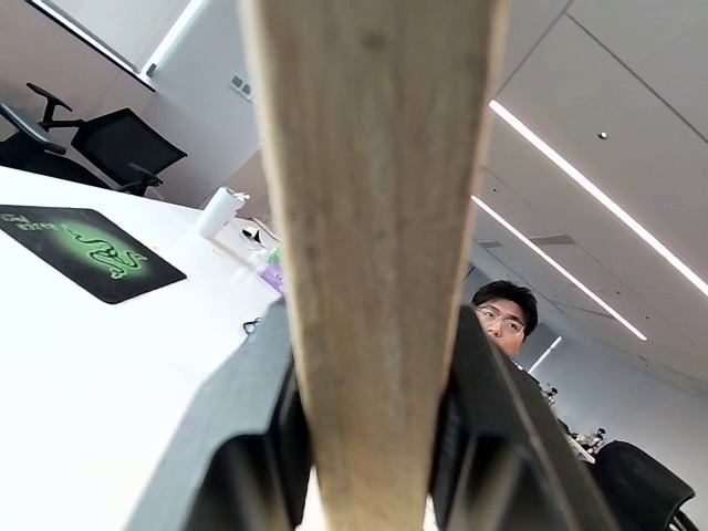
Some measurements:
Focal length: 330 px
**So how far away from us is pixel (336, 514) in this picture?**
7.8 centimetres

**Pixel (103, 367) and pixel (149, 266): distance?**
35.7 centimetres

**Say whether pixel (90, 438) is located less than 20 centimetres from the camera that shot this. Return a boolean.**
false

